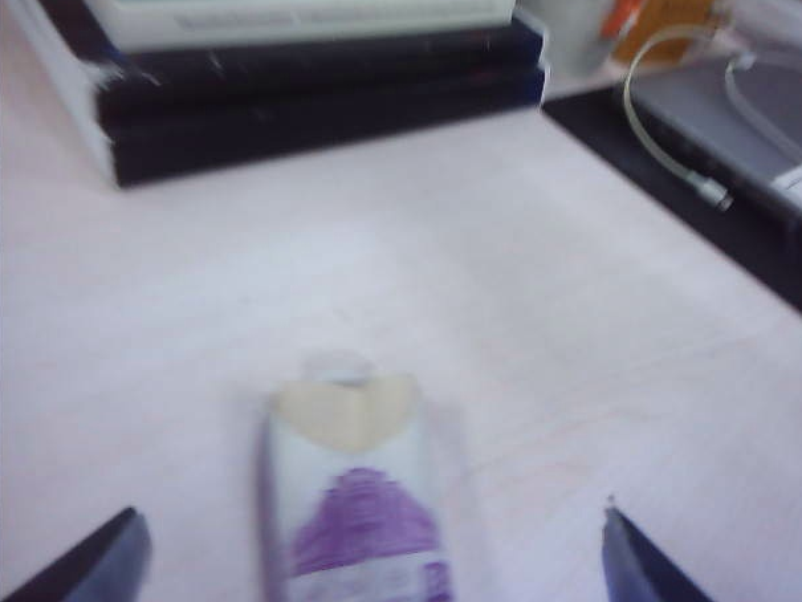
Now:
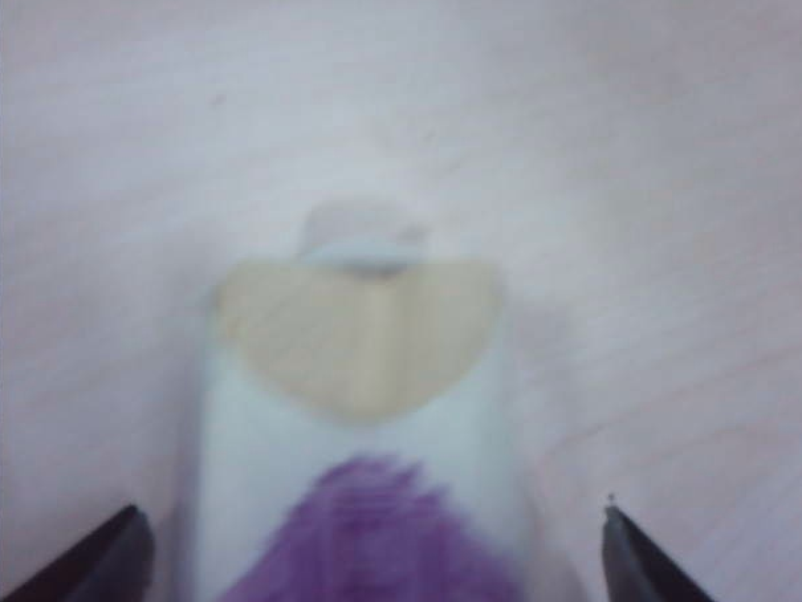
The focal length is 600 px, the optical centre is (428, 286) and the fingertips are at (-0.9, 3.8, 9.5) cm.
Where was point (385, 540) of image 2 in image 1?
[371, 503]
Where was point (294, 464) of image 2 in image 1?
[324, 472]
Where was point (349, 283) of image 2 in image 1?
[340, 388]
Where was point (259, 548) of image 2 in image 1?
[310, 510]
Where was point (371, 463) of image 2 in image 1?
[362, 469]
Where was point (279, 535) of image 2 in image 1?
[319, 503]
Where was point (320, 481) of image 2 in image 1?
[337, 479]
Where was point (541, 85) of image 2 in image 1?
[433, 284]
